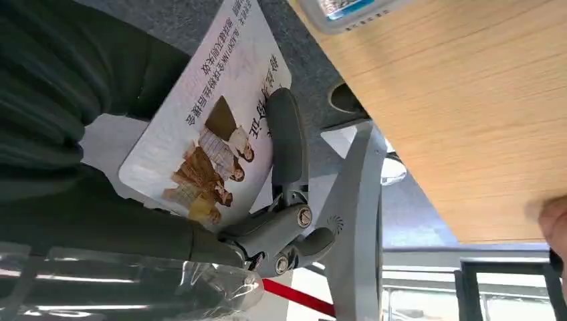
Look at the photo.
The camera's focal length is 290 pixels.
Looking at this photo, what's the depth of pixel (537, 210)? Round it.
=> 34cm
